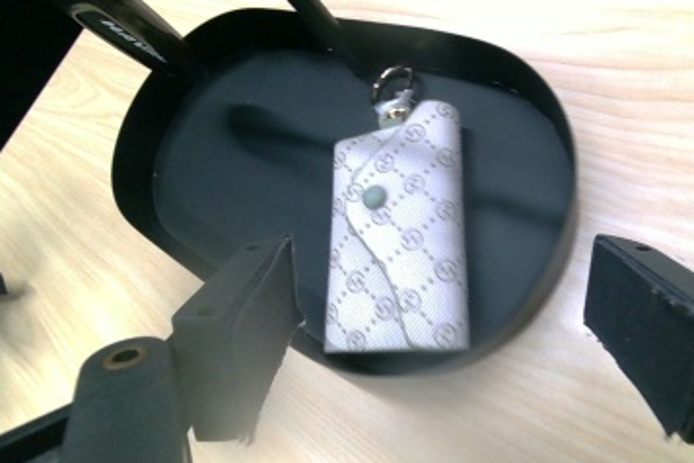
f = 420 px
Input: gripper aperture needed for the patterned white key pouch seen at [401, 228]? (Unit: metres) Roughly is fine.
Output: Approximately 0.06m.
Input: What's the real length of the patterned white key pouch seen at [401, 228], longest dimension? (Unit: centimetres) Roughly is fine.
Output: Approximately 10cm.
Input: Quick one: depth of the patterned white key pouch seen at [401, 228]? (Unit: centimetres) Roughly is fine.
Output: Approximately 17cm.
